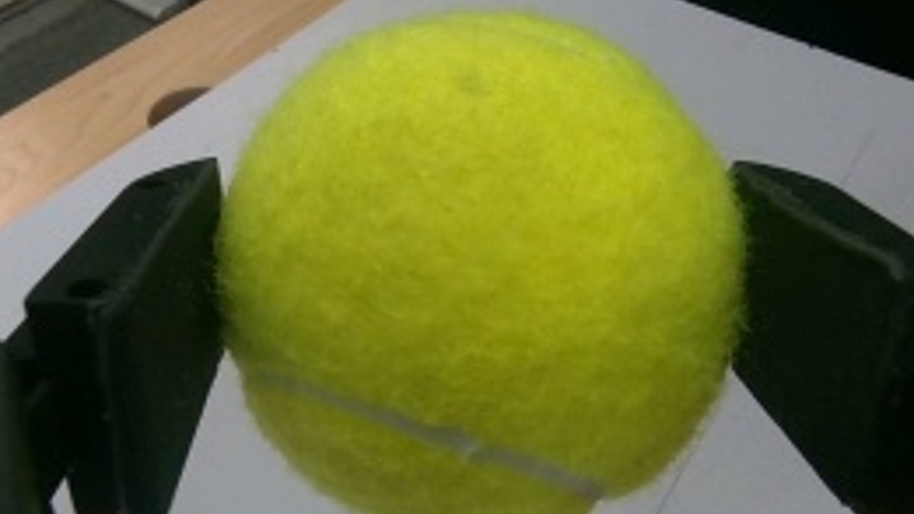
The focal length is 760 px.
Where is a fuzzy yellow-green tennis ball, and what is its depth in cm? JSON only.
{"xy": [478, 270], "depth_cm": 8.5}
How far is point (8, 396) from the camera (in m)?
0.069
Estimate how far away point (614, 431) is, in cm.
9.1
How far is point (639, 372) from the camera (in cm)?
8.9
